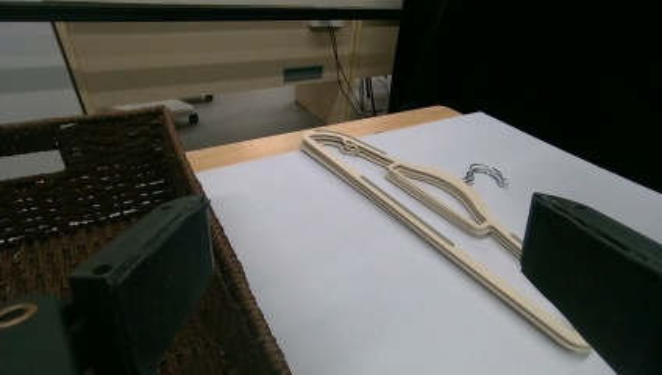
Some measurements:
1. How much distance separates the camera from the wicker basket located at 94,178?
Looks like 0.326 meters.
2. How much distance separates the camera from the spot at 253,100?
Looks like 2.246 meters.
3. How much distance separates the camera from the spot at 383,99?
Looks like 2.166 meters.
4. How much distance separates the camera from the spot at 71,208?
Looks like 0.328 meters.
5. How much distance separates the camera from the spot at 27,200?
Looks like 0.305 meters.
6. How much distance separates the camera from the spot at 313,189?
Looks like 0.443 meters.
